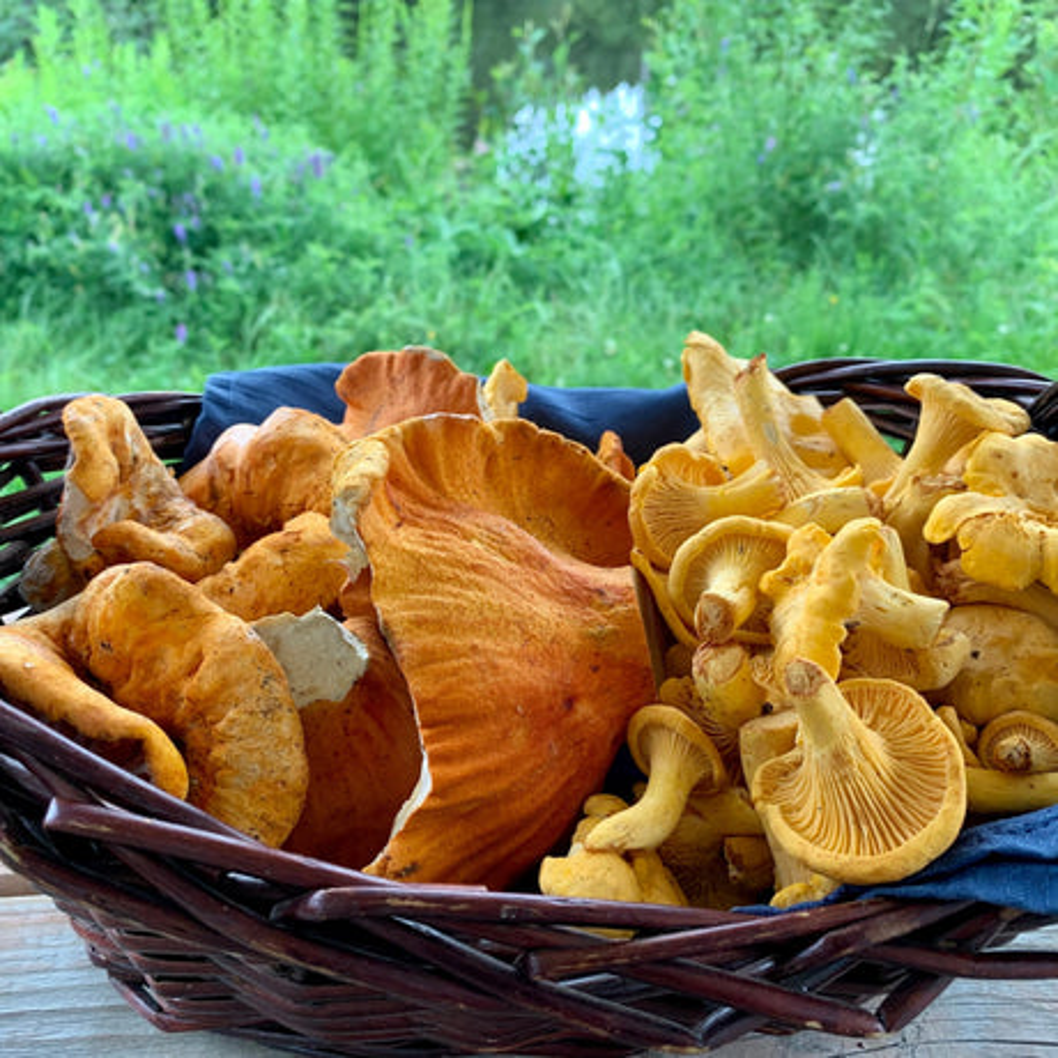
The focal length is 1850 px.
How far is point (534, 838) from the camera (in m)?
0.596
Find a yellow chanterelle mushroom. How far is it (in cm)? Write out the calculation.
Position in the image: (863, 780)
Edges: (803, 661), (907, 875)
Apparent span = √((907 − 803)² + (875 − 661)²) = 238 px
Physical span ≈ 6.7 cm
Depth = focal length × physical span ÷ apparent span = 1850 × 6.7 ÷ 238 = 52.1 cm
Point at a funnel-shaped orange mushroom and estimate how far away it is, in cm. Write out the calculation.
Position in the image: (497, 631)
Edges: (479, 419), (516, 875)
Apparent span = √((516 − 479)² + (875 − 419)²) = 457 px
Physical span ≈ 14.8 cm
Depth = focal length × physical span ÷ apparent span = 1850 × 14.8 ÷ 457 = 59.9 cm
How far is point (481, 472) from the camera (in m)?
0.646
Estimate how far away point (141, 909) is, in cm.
50.7
